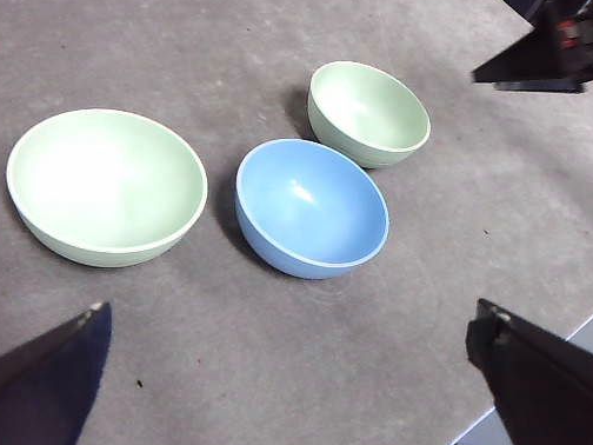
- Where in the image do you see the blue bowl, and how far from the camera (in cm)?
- [312, 207], 50.7 cm
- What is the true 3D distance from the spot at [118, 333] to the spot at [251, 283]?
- 11.4 cm
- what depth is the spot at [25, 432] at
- 9.6 cm
